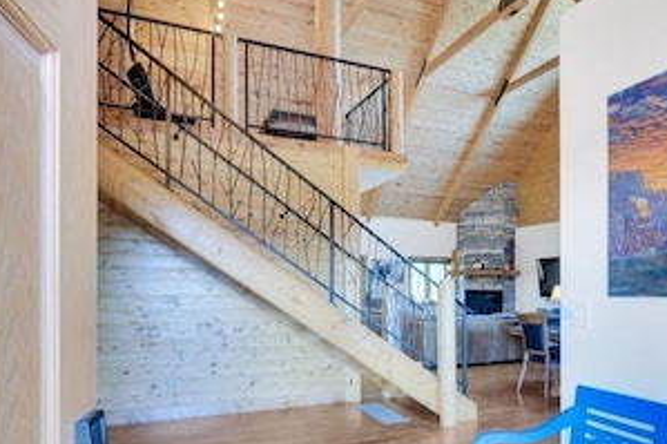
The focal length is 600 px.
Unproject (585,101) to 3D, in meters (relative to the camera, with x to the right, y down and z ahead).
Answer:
(1.18, -0.56, 2.63)

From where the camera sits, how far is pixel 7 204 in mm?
673

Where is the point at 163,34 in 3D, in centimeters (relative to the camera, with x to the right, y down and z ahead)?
(-183, -211, 714)

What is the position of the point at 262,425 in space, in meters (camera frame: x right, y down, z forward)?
(-0.56, 1.74, 5.25)

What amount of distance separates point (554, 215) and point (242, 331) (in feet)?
23.0

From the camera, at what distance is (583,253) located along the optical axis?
2.63 m

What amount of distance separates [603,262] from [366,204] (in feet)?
27.3

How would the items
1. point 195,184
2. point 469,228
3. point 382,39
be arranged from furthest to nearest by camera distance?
point 469,228 → point 382,39 → point 195,184

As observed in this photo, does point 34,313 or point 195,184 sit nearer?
point 34,313

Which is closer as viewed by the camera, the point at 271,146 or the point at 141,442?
the point at 141,442

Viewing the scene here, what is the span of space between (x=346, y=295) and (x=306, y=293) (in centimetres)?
143

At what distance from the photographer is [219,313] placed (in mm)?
5785

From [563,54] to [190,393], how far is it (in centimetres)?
441

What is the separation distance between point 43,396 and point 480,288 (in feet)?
38.0

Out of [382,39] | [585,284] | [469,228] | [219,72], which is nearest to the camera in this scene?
[585,284]

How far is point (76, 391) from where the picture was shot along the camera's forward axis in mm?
849

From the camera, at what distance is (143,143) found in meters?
5.34

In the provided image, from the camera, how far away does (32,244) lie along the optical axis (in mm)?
729

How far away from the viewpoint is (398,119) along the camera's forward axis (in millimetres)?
6370

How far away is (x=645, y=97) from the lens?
226 cm

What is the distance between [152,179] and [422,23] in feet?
17.9

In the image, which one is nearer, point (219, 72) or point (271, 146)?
point (271, 146)

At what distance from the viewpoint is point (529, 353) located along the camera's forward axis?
256 inches
